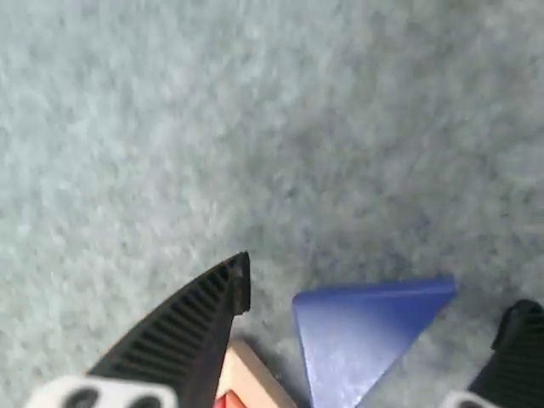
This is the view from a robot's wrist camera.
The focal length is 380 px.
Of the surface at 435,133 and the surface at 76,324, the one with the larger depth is the surface at 76,324.
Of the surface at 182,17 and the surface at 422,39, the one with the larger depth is the surface at 182,17.
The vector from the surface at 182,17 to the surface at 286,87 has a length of 4.1 cm.
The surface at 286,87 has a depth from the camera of 11.3 cm.
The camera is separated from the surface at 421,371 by 10.9 cm.
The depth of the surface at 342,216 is 11.1 cm.
